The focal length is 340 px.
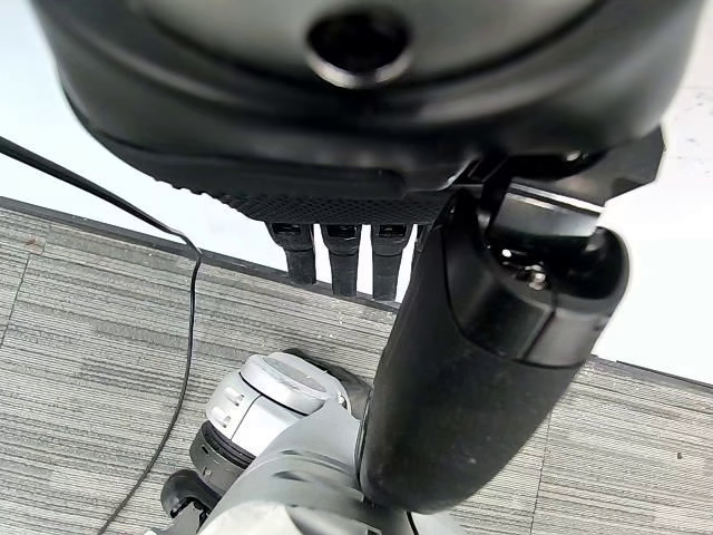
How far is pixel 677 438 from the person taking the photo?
2.224ft

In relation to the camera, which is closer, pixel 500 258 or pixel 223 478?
pixel 500 258

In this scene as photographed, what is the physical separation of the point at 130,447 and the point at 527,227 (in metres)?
0.696

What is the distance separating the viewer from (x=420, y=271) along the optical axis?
0.229 ft

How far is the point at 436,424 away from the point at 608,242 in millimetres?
52

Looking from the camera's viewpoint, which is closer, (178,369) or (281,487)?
(281,487)

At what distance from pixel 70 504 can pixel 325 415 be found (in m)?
0.576

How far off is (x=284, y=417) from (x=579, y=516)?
2.185 ft

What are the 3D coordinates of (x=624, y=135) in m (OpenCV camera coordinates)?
(0.040, -0.023, 0.053)

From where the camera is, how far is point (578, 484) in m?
0.636

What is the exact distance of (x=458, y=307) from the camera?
63mm

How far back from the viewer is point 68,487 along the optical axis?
52.4 centimetres

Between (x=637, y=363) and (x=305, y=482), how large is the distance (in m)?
0.704

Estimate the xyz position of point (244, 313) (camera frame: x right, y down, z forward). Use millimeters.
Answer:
(-216, 57, 568)

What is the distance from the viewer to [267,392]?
0.979 ft

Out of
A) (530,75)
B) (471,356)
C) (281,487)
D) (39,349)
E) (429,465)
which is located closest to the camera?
(530,75)

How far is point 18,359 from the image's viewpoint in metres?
0.528

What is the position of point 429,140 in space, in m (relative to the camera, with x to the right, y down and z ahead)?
(0.009, -0.021, 0.052)

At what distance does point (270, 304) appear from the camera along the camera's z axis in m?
0.573

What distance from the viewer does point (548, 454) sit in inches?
24.75

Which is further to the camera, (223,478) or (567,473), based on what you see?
(567,473)

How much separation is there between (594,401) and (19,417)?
98.9cm

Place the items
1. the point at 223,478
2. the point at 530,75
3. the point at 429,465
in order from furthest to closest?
the point at 223,478 > the point at 429,465 > the point at 530,75
